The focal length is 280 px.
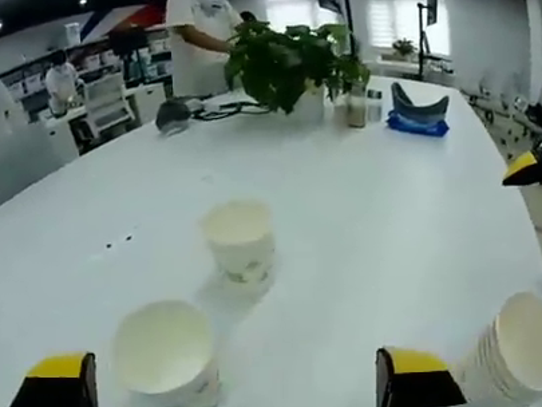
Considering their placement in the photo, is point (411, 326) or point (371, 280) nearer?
point (411, 326)

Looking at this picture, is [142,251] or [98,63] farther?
[98,63]

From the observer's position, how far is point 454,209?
0.39 metres

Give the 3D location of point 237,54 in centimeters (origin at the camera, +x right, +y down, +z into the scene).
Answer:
(-7.6, -39.2, 66.5)

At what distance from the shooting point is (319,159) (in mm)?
566

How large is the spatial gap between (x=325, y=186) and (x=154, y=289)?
31.2 centimetres

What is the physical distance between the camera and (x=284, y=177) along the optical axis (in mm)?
509

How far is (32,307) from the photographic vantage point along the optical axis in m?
0.27

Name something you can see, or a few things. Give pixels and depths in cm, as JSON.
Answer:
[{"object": "potted plant", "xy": [297, 59], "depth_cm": 60.0}, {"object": "blue cloth", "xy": [419, 127], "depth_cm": 66.8}, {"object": "white table", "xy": [388, 209], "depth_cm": 40.1}, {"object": "single paper cup", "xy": [166, 355], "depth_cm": 14.6}]

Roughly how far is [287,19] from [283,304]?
6.13 m

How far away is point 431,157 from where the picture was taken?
0.55 metres

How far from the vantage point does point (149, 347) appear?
150mm

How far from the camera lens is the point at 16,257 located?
358 millimetres

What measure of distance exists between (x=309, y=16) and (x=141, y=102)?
397.8 centimetres

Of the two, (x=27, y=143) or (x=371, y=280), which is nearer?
(x=371, y=280)

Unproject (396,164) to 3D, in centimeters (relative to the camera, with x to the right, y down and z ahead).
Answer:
(25.6, -8.2, 53.1)

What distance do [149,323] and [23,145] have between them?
89.4 centimetres

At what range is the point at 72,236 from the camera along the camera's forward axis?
403 mm
